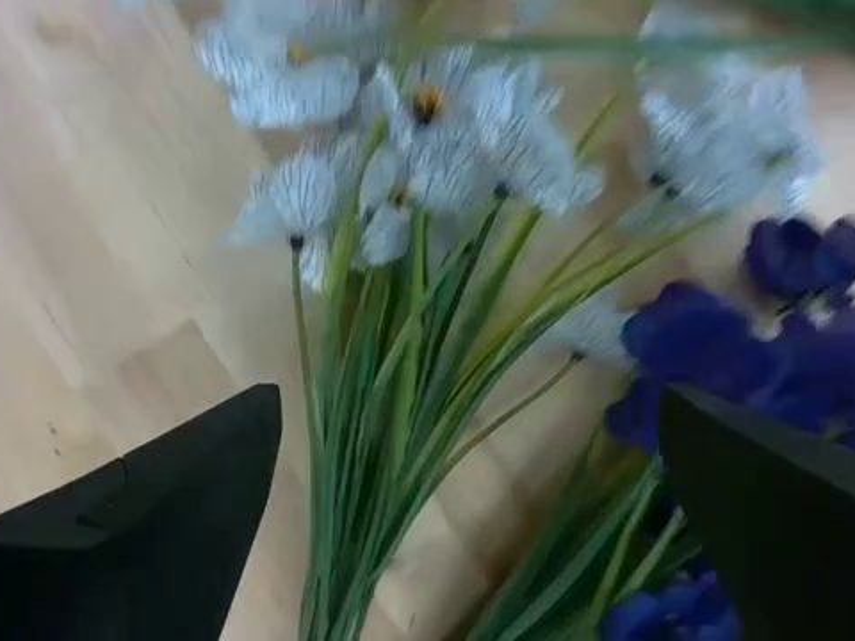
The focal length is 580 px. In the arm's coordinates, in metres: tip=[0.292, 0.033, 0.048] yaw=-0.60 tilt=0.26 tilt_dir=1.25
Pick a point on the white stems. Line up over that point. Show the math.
White stems: pixel (396, 339)
Spot straight below the gripper: (480, 367)
Offset right in the image ≈ -0.021 m
Offset up in the image ≈ 0.008 m
Image right, in the arm's axes = (cos(yaw), sin(yaw)) = (cos(-0.60), sin(-0.60)) = (0.825, -0.565)
Image up, in the arm's axes = (-sin(yaw), cos(yaw)) = (0.565, 0.825)
Move = offset right × image right + offset up × image up = -0.021 × (0.825, -0.565) + 0.008 × (0.565, 0.825) = (-0.013, 0.018) m
Goal = tip + move = (0.292, 0.033) + (-0.013, 0.018) = (0.279, 0.051) m
Distance to move = √((-0.013)² + 0.018²) = 0.022 m
Lined up before the move (within 0.02 m)? 0.022 ≥ 0.02, so no
